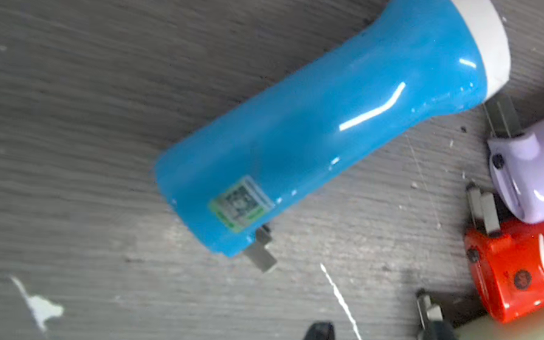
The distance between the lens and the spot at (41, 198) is 0.158 meters.
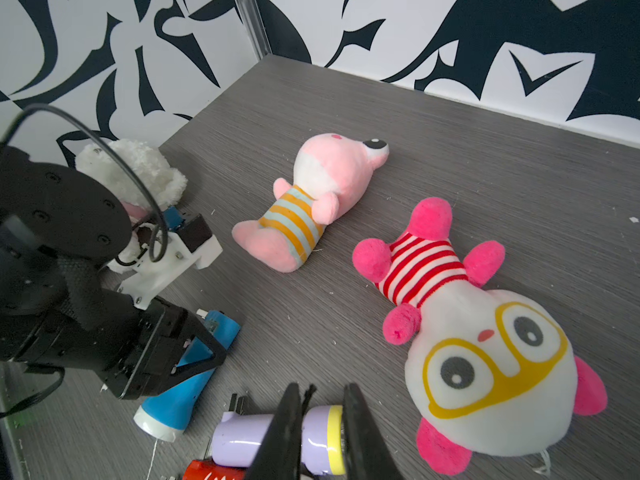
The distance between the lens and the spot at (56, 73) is 0.464 meters.
